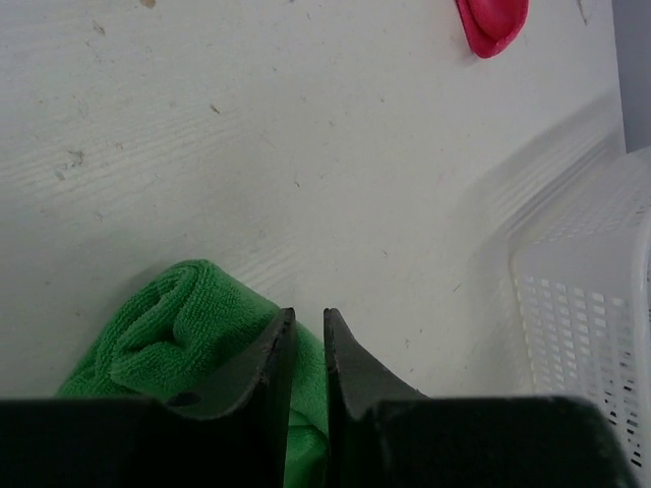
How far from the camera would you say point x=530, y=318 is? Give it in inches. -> About 13.6 inches
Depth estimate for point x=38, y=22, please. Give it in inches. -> About 5.4 inches
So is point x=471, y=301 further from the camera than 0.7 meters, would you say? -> No
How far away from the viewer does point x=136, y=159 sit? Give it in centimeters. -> About 15.8 centimeters
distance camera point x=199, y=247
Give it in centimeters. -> About 17.6 centimeters
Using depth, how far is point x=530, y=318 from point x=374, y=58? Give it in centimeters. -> About 25.6 centimeters
